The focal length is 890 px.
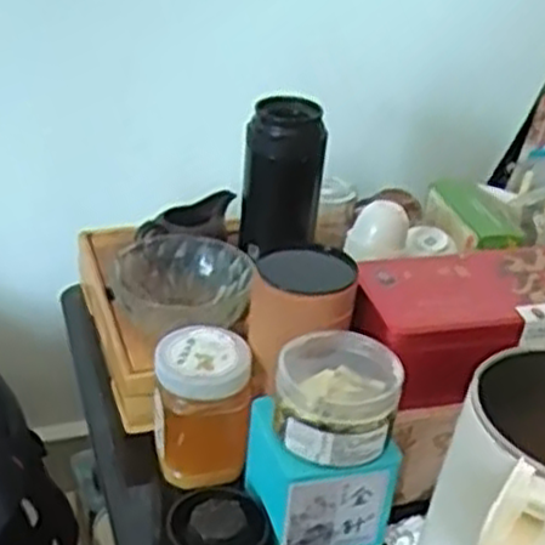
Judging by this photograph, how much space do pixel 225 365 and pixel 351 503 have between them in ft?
0.43

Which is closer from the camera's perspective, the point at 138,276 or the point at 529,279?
the point at 529,279

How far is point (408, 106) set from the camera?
3.780ft

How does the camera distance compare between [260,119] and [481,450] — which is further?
[260,119]

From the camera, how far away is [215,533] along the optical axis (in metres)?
0.59

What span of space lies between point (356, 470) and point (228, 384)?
0.364 feet

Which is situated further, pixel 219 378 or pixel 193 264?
pixel 193 264

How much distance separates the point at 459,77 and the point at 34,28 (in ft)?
2.07

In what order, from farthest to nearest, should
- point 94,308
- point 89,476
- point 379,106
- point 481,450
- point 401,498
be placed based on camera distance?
1. point 379,106
2. point 89,476
3. point 94,308
4. point 401,498
5. point 481,450

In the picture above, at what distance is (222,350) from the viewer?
647mm

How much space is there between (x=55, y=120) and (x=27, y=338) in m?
0.29

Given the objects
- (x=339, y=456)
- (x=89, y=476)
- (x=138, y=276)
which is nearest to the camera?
(x=339, y=456)

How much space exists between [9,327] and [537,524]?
0.77 meters

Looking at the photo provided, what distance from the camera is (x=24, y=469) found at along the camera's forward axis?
2.436 feet

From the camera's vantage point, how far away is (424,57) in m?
1.10

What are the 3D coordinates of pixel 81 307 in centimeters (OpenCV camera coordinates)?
(-18.4, 3.4, 84.8)

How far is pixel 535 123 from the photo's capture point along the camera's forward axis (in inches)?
45.30

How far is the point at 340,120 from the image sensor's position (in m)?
1.12

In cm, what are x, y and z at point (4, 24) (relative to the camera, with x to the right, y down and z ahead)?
(-19.4, -17.8, 64.4)

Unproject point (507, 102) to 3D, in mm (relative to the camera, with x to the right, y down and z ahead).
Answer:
(311, -224, 1196)

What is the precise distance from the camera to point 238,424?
700 mm

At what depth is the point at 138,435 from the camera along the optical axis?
720 mm

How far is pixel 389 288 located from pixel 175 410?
0.18 meters
